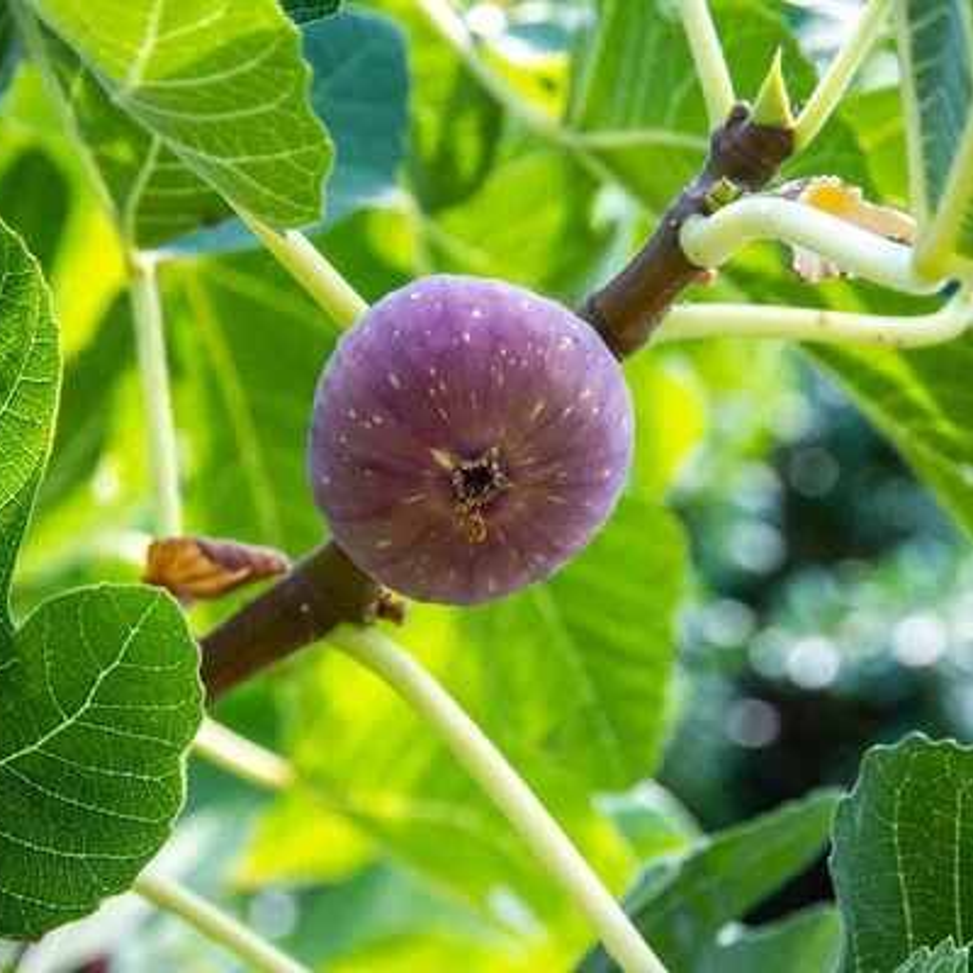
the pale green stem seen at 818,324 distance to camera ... 15.8 inches
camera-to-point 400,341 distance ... 13.7 inches
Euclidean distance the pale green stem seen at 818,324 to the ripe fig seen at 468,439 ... 3.0 inches
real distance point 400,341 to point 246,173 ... 1.6 inches
